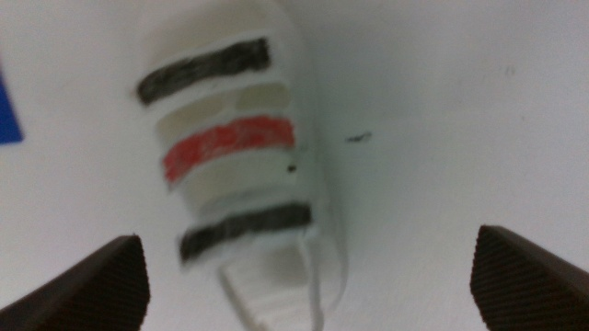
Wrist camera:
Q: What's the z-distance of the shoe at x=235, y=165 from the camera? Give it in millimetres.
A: roughly 136 millimetres
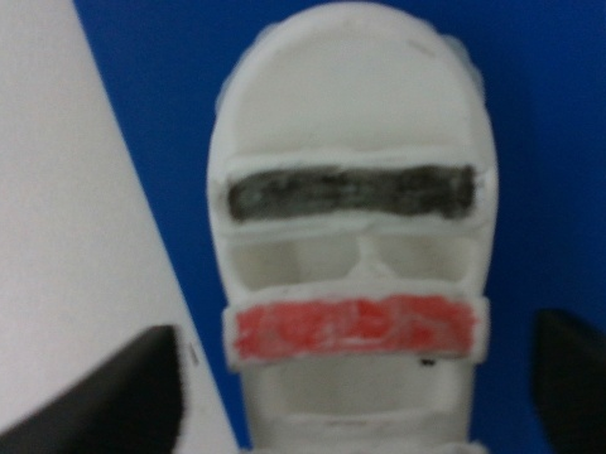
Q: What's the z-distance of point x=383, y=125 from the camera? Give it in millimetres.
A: roughly 97 millimetres
